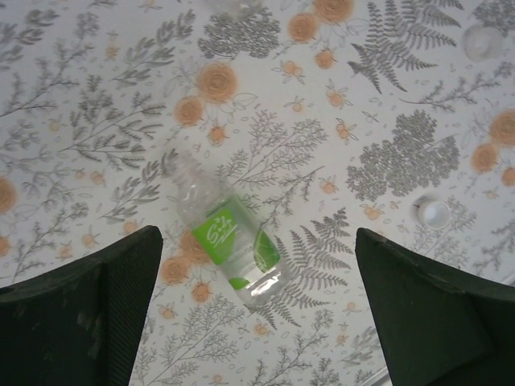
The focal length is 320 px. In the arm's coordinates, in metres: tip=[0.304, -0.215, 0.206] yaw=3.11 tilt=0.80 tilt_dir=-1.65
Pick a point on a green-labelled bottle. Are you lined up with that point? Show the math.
Green-labelled bottle: pixel (228, 239)
Spot straight below the gripper: (249, 198)
Offset right in the picture ≈ -0.021 m
Offset up in the picture ≈ -0.033 m
Picture right, in the arm's axes = (cos(yaw), sin(yaw)) = (cos(3.11), sin(3.11)) = (-1.000, 0.032)
Picture up, in the arm's axes = (-sin(yaw), cos(yaw)) = (-0.032, -1.000)
Move = offset right × picture right + offset up × picture up = -0.021 × (-1.000, 0.032) + (-0.033) × (-0.032, -1.000) = (0.022, 0.032) m
New position = tip + move = (0.304, -0.215) + (0.022, 0.032) = (0.326, -0.183) m
Length of the move = √(0.022² + 0.032²) = 0.039 m
Lined up (within 0.02 m)? 0.039 ≥ 0.02, so no
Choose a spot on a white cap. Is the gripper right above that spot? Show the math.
White cap: pixel (433, 211)
Spot straight below the gripper: (249, 198)
Offset right in the picture ≈ 0.206 m
Offset up in the picture ≈ -0.015 m
Picture right, in the arm's axes = (cos(yaw), sin(yaw)) = (cos(3.11), sin(3.11)) = (-1.000, 0.032)
Picture up, in the arm's axes = (-sin(yaw), cos(yaw)) = (-0.032, -1.000)
Move = offset right × picture right + offset up × picture up = 0.206 × (-1.000, 0.032) + (-0.015) × (-0.032, -1.000) = (-0.206, 0.022) m
New position = tip + move = (0.304, -0.215) + (-0.206, 0.022) = (0.098, -0.193) m
Length of the move = √((-0.206)² + 0.022²) = 0.207 m
Lined up (within 0.02 m)? 0.207 ≥ 0.02, so no
